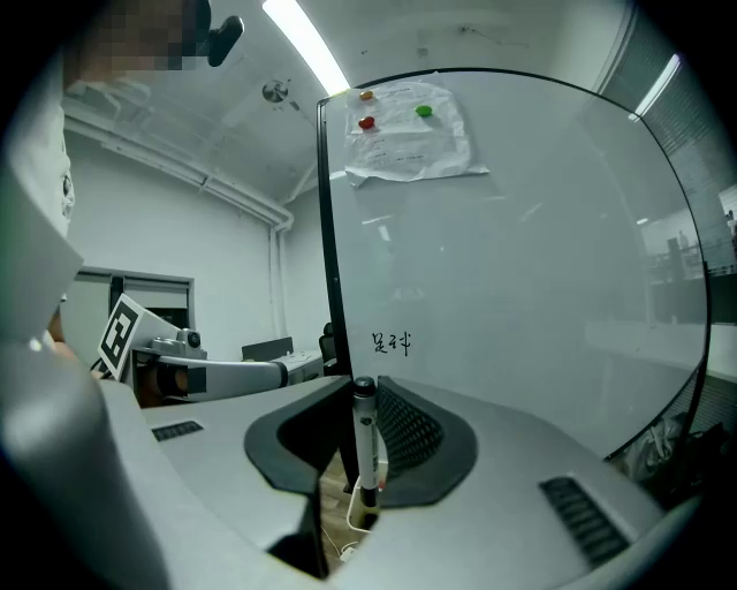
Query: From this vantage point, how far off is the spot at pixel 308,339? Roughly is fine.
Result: The spot at pixel 308,339 sits about 8 feet away.
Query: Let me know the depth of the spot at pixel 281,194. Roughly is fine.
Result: Roughly 8 feet.
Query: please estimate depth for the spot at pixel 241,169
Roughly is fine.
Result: Roughly 6 feet.
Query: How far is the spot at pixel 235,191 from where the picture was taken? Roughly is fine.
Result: Close to 6 feet.
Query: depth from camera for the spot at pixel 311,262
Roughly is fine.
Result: 8 feet.
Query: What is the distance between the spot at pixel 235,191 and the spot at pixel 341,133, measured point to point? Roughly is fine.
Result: I get 8 feet.
